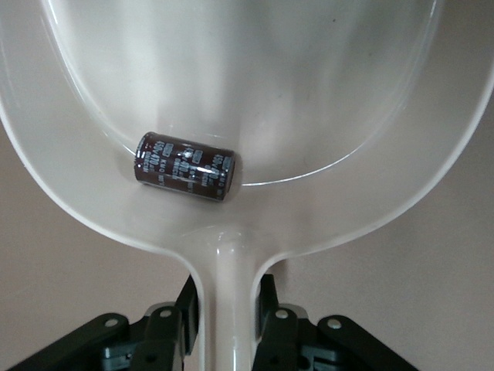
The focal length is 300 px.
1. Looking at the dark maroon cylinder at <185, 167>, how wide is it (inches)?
My estimate is 1.2 in.
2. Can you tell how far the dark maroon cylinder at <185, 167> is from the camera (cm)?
16.9 cm, roughly.
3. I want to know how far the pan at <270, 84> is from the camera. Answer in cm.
Roughly 17.4 cm from the viewpoint.
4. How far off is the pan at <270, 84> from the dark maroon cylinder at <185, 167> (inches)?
Roughly 2.7 in.
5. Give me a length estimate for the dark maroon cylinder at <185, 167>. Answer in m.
About 0.056 m, I think.
